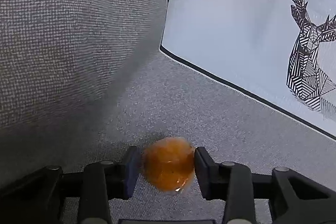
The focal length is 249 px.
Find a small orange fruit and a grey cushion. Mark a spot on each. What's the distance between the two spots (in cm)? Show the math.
Small orange fruit: at (168, 166), depth ≈ 14.8 cm
Grey cushion: at (19, 20), depth ≈ 7.2 cm
Difference in the image plane ≈ 8.8 cm
Depth difference = 14.8 - 7.2 = 7.6 cm
Total distance = √(difference in the image plane² + depth difference²) = √(8.8² + 7.6²) = 11.6 cm
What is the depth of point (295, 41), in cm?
28.4
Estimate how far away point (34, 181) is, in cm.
8.1
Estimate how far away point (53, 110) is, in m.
0.093
